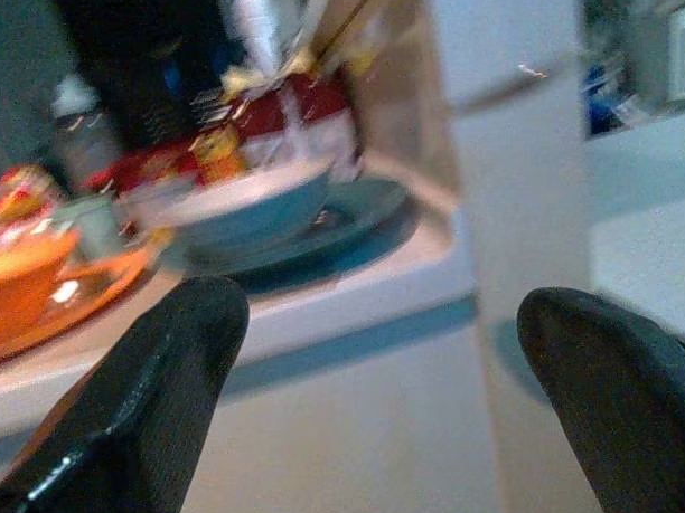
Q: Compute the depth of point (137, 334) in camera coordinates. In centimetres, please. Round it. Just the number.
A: 7
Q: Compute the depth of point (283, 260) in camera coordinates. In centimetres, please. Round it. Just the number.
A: 33
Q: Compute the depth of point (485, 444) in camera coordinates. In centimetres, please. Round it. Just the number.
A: 39
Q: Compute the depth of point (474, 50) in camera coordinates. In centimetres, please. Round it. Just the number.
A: 27
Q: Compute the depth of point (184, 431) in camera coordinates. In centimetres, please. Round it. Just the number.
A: 7
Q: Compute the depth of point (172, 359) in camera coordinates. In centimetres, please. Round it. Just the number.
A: 7
